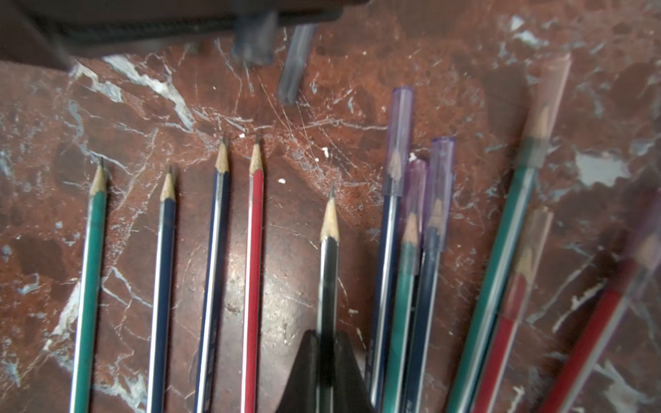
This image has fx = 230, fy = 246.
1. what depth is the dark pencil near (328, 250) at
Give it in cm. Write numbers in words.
Eleven centimetres
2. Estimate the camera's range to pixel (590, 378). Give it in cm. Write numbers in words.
Ten centimetres
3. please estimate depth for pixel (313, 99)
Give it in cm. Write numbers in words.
Twelve centimetres
